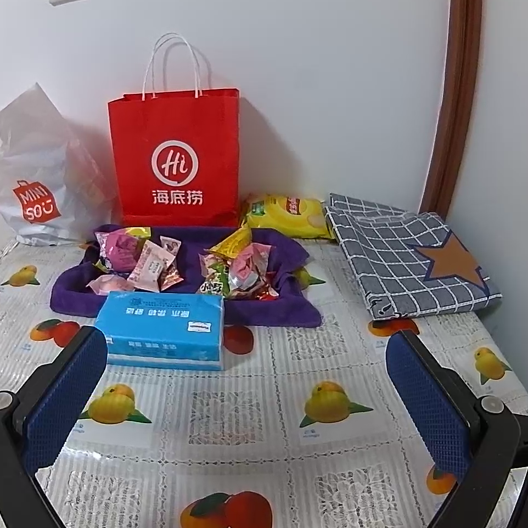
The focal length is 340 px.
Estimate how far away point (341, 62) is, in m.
0.585
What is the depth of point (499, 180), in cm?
49.8
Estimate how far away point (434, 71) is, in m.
0.585
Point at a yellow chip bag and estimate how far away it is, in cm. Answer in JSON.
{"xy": [293, 216], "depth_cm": 65.7}
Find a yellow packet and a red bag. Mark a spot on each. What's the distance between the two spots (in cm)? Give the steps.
Yellow packet: pixel (226, 248), depth: about 52.5 cm
Red bag: pixel (174, 142), depth: about 55.5 cm
Offset across the image: about 20.2 cm
Depth offset = 55.5 - 52.5 = 3.0 cm
Straight-line distance = sqrt(offset across the image^2 + depth offset^2) = sqrt(20.2^2 + 3.0^2) = 20.4 cm
